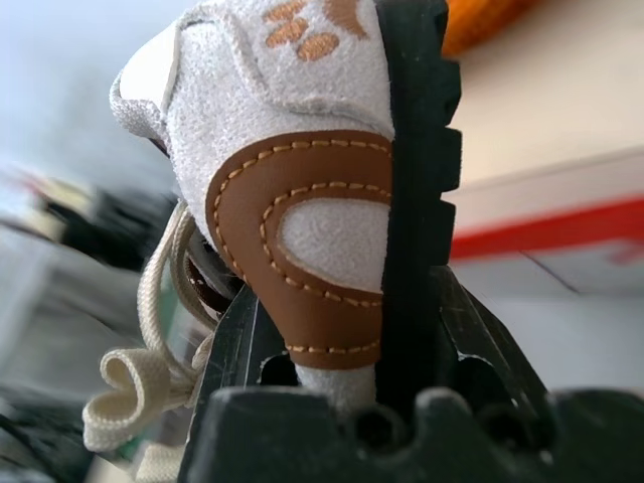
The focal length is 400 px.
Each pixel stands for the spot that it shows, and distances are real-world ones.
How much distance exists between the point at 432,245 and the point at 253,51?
0.137ft

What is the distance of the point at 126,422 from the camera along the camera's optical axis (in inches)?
3.20

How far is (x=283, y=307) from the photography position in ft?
0.20

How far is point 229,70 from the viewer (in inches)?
2.40

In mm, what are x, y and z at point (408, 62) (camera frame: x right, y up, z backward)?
(15, 29, -65)

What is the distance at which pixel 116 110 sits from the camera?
76 mm

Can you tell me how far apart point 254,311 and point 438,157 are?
0.138 feet

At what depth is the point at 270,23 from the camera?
0.204ft

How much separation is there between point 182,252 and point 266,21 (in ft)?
0.17

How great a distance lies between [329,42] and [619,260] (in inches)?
5.47

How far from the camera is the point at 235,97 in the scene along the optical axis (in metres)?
0.06

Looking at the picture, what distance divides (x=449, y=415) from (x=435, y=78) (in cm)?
5.2

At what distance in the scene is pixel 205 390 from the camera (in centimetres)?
6.2

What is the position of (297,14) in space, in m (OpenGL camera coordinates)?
(-0.003, 0.036, -0.062)

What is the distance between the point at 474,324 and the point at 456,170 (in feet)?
0.09

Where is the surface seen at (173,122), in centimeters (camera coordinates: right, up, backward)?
(-2.3, 1.9, -6.3)

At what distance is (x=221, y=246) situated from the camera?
0.06m

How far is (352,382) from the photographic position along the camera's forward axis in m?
0.06
